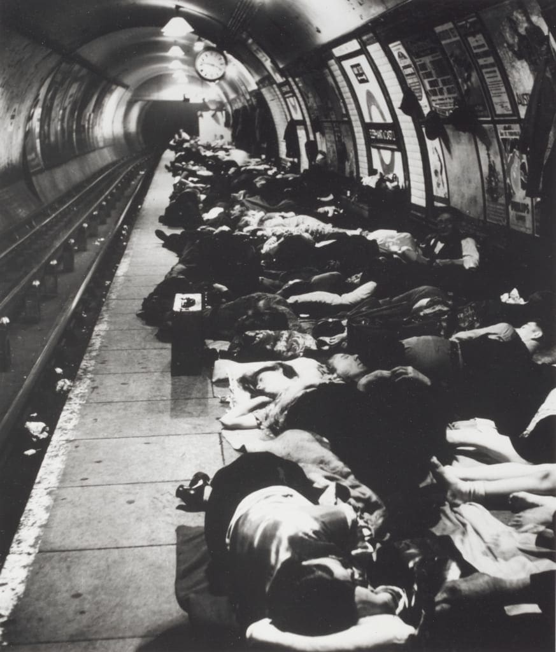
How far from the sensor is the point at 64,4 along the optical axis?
1192 centimetres

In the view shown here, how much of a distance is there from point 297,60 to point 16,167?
7.27 meters

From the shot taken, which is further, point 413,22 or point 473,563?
point 413,22

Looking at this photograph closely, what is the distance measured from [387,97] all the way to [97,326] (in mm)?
5325

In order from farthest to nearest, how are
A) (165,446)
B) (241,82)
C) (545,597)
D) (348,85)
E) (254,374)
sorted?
1. (241,82)
2. (348,85)
3. (254,374)
4. (165,446)
5. (545,597)

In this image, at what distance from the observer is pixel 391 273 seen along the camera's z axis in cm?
691

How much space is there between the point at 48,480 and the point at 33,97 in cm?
1480

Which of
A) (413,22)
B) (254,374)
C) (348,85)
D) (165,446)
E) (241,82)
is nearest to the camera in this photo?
(165,446)

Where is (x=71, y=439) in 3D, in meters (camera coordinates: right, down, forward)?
(-1.36, 0.75, 4.77)

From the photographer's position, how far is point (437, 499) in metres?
3.68

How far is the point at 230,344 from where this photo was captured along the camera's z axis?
21.2ft

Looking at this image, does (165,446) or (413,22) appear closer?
(165,446)

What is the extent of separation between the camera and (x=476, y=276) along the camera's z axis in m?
6.59

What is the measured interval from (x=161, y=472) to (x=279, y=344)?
80.9 inches

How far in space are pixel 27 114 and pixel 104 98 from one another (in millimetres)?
15508

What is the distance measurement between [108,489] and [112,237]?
31.7 feet

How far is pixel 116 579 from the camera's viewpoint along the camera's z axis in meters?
3.27

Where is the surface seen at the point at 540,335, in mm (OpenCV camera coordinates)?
(1843, 65, 5086)

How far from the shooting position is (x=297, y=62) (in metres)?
14.0

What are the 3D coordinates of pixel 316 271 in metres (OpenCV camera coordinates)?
(0.42, -0.59, 7.89)

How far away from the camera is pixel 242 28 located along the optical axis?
14.6 meters

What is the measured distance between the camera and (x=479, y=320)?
562 cm

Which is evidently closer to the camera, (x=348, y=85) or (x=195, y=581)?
(x=195, y=581)
